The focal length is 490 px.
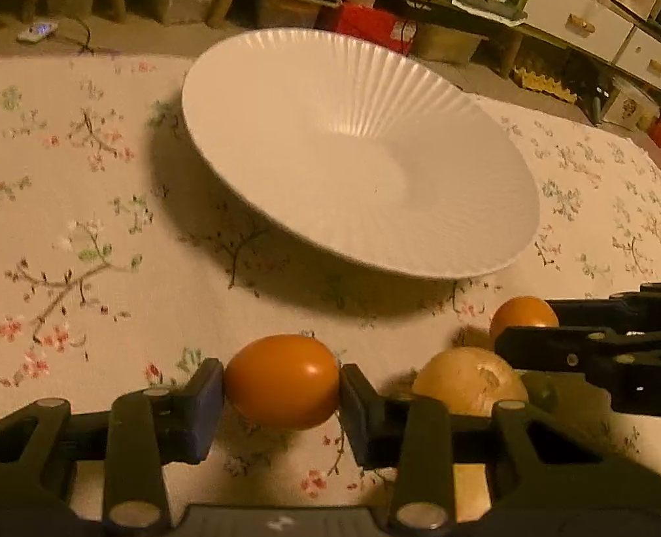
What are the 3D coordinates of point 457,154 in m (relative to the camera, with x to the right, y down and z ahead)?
(0.084, -0.074, 0.306)

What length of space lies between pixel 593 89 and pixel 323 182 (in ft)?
5.202

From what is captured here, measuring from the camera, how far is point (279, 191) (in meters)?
0.231

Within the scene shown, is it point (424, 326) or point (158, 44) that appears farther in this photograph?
point (158, 44)

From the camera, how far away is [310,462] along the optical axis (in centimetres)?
17.6

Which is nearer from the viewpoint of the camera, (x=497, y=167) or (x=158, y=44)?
(x=497, y=167)

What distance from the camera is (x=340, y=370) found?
0.494 ft

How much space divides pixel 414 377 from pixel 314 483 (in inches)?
2.75

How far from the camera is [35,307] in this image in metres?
0.171

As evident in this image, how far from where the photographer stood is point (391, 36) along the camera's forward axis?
1136 mm

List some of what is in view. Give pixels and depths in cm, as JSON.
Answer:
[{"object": "pale yellow fruit", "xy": [469, 383], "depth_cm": 17.6}, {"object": "white ribbed plate", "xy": [361, 154], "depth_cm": 29.8}, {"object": "orange fruit", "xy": [282, 380], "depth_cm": 14.3}, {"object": "floral tablecloth", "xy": [1, 239], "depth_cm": 18.2}]

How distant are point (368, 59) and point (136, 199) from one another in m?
0.196

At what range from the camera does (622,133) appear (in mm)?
1528

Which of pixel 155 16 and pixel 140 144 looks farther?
pixel 155 16

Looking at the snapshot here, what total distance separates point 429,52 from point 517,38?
306 mm

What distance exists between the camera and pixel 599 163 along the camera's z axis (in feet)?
1.434

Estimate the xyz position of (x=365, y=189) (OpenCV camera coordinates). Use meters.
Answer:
(0.020, -0.046, 0.279)

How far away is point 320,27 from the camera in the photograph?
3.725 feet
